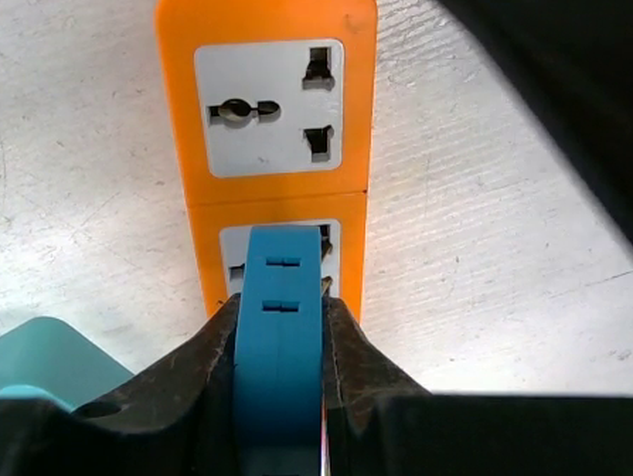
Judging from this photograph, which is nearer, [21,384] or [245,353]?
[245,353]

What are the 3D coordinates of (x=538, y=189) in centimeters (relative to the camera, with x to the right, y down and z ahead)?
(7.8, -1.7, 19.5)

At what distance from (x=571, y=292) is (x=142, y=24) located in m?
0.190

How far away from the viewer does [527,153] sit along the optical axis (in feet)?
0.609

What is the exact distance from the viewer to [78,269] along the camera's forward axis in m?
0.193

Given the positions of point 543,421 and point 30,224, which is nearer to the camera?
point 543,421

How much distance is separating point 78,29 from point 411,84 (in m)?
0.093

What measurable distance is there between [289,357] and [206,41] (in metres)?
0.070

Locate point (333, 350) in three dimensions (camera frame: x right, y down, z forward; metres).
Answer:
(0.003, 0.021, 0.102)

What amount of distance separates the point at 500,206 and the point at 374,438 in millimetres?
178

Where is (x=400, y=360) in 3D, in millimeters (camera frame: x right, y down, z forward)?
(37, 54, 244)

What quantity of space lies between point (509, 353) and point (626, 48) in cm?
20.5

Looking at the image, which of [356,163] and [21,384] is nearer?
[356,163]

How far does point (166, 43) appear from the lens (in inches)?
4.71

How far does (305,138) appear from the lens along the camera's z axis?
0.138 metres

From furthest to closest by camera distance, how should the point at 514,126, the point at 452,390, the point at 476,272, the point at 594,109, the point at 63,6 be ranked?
the point at 452,390 > the point at 476,272 > the point at 514,126 > the point at 63,6 > the point at 594,109

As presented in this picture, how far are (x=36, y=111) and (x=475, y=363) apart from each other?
0.662 ft

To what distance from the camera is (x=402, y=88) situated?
0.545ft

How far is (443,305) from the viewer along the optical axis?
8.90 inches

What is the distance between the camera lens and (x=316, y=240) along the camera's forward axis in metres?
0.125

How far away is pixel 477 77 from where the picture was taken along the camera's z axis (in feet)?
0.548

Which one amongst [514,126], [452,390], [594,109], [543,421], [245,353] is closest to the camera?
[543,421]

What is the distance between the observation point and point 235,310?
4.90 inches
